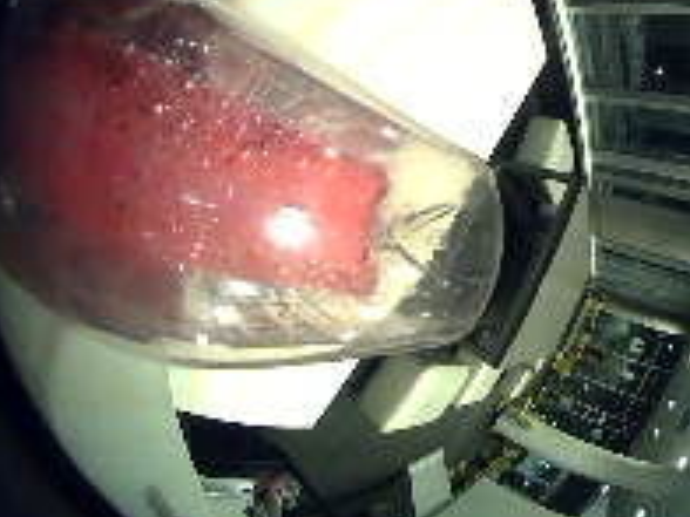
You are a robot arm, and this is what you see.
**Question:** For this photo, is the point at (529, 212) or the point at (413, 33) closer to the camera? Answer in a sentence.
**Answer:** Of the point at (529, 212) and the point at (413, 33), the camera is closer to the point at (413, 33).

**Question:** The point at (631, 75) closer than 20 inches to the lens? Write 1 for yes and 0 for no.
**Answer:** 0

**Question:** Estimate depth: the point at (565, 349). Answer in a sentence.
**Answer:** The distance from the camera to the point at (565, 349) comes out to 207.6 inches.

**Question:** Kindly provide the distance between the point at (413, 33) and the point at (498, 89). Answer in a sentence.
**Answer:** The actual distance between the point at (413, 33) and the point at (498, 89) is close to 8.8 inches.

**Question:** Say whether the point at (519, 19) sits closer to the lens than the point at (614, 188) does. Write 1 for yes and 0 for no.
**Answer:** 1

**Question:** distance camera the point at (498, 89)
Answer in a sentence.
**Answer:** In camera coordinates, the point at (498, 89) has a depth of 14.0 inches.

